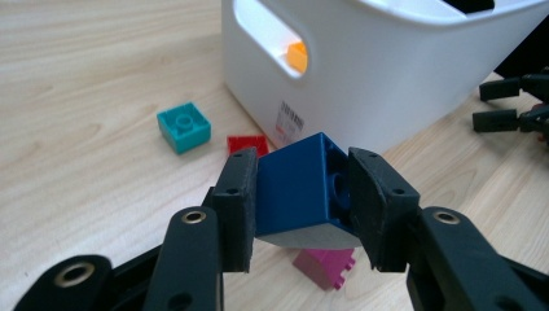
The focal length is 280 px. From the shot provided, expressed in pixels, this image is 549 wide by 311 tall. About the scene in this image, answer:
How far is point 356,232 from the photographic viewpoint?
8.8cm

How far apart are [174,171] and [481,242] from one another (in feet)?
0.673

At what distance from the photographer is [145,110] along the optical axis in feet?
0.834

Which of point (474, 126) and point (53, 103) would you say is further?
point (474, 126)

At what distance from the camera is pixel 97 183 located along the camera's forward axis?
20.5 centimetres

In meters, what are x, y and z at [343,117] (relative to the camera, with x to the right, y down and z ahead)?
(0.042, -0.024, 0.171)

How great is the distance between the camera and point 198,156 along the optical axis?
0.771 ft

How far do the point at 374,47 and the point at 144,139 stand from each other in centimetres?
19.1

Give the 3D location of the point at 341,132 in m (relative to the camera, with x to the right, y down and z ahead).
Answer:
(0.043, -0.015, 0.182)

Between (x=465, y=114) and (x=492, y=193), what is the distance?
0.117 meters

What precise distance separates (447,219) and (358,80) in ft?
0.324

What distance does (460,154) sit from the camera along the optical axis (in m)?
0.299

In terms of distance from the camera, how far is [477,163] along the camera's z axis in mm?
295

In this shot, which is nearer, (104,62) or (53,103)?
(53,103)

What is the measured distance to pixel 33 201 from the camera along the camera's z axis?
0.617 feet

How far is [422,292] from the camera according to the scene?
64mm
